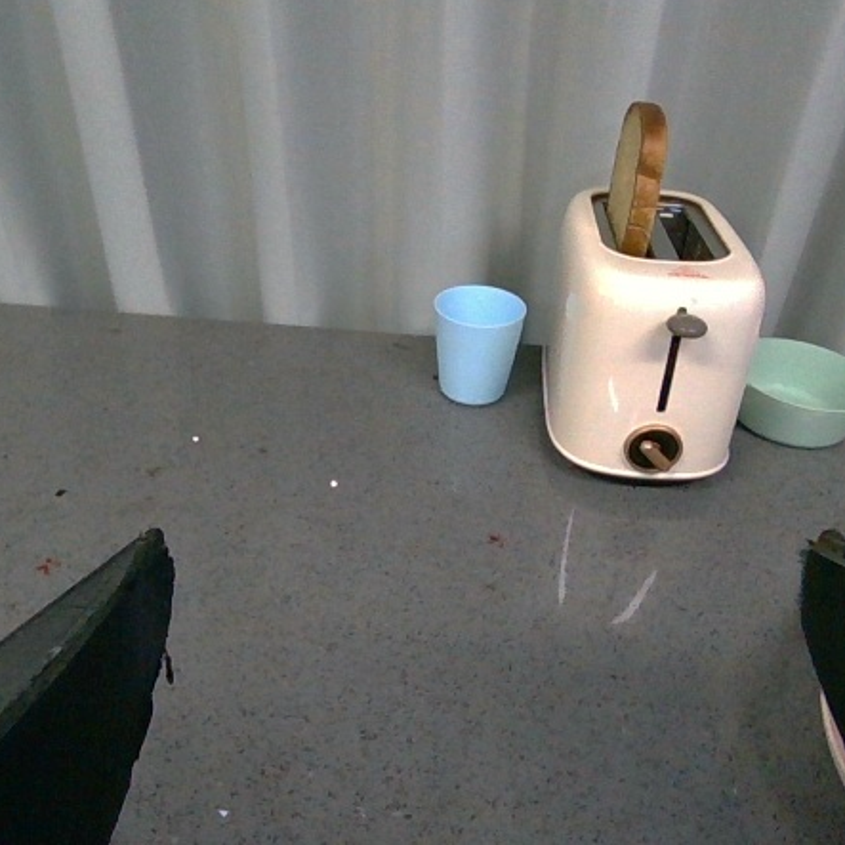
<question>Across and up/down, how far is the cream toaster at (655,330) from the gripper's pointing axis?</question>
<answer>Right 14.6 centimeters, down 13.7 centimeters.</answer>
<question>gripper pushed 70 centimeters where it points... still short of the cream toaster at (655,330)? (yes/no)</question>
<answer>No.</answer>
